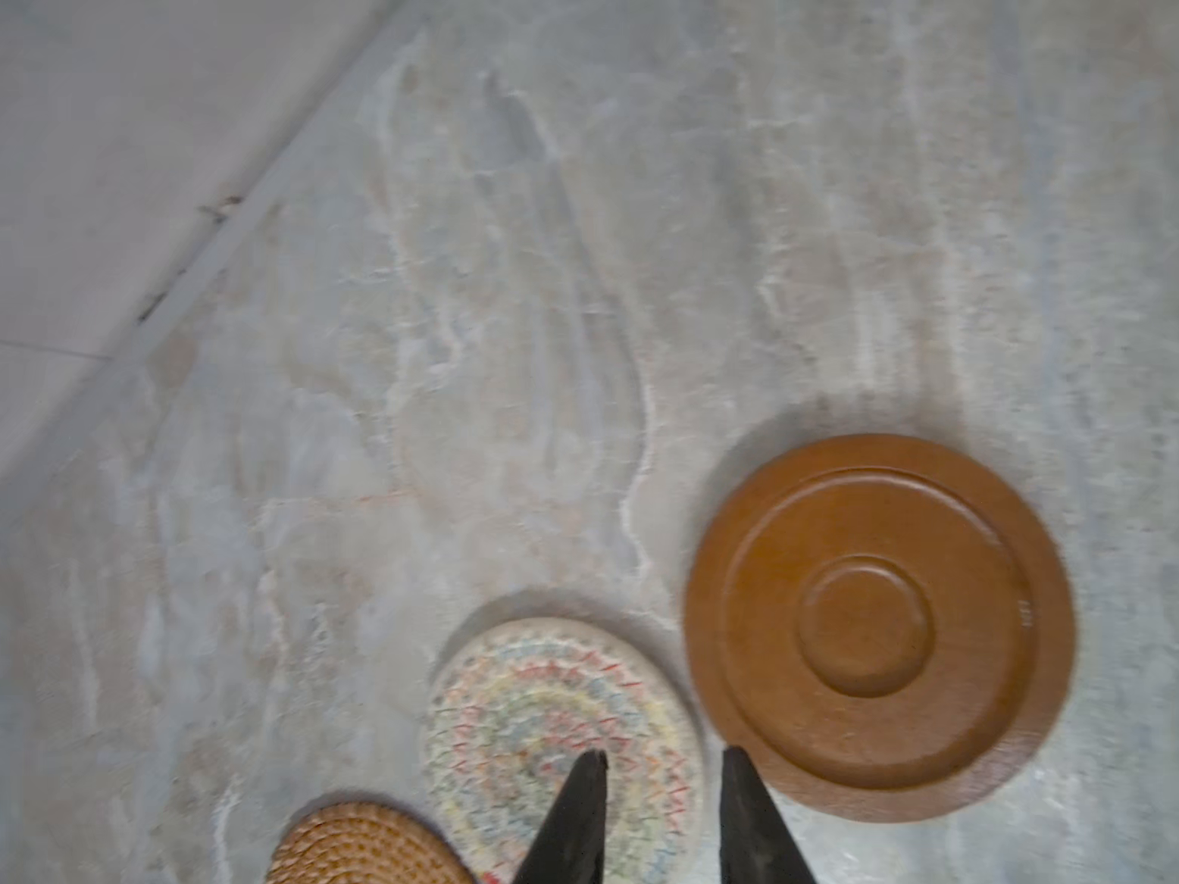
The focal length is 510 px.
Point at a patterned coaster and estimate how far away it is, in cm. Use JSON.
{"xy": [544, 692], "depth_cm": 18.2}
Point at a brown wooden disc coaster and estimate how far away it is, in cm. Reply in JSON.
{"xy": [877, 623], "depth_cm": 15.8}
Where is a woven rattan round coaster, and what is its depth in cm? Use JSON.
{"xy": [362, 857], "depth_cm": 20.9}
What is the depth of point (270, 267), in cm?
20.8
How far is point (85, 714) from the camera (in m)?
0.25
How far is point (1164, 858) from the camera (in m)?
0.15
